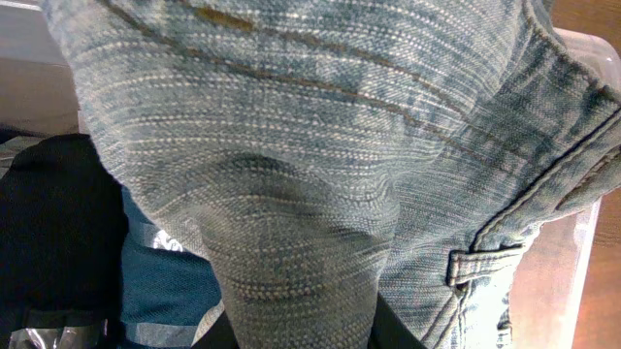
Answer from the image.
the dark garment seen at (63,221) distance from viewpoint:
0.15 m.
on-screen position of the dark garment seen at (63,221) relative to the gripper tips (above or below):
Above.
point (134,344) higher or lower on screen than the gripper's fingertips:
Lower.
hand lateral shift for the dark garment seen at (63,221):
0.12 m left.
